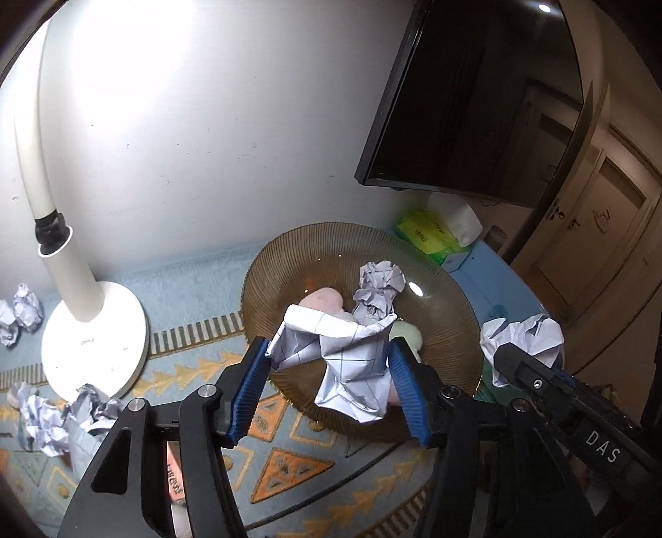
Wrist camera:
lens-to-pixel 305,490 distance: 0.166 m.
which nearer pixel 325,482 vs pixel 451,388: Pixel 451,388.
pixel 305,71 camera range: 0.210 m.
depth to pixel 273,347: 0.102 m.
pixel 186,461 depth: 0.043 m.
pixel 239,313 camera range: 0.281 m.
measured distance pixel 325,482 to pixel 451,388: 0.186 m.
